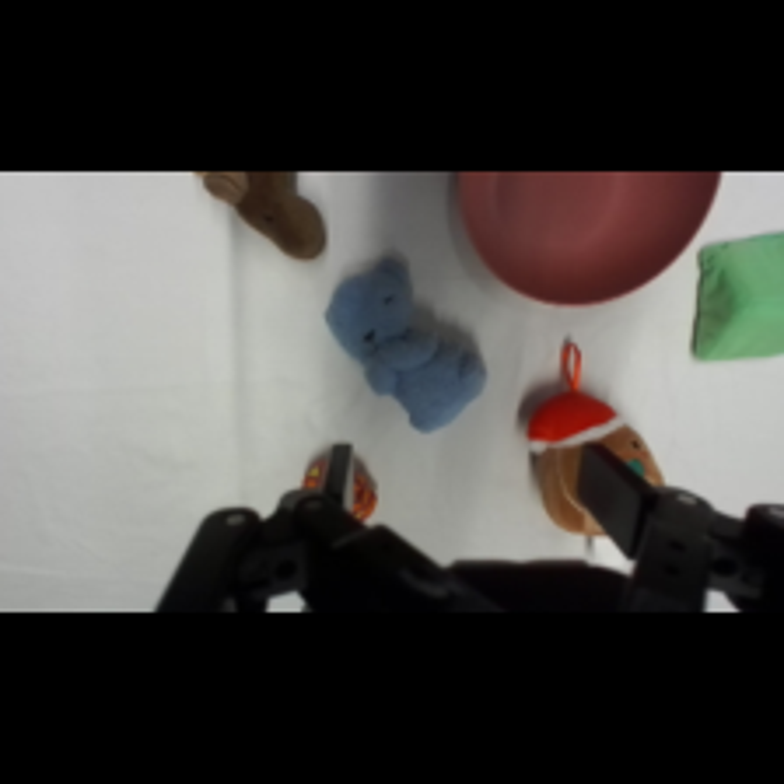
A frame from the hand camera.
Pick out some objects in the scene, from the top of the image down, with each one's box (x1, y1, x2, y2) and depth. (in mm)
- red bowl: [458, 172, 721, 304]; 348 mm
- brown plush toy: [196, 172, 326, 259]; 303 mm
- blue teddy bear: [326, 259, 486, 434]; 324 mm
- brown plush toy: [528, 346, 665, 536]; 346 mm

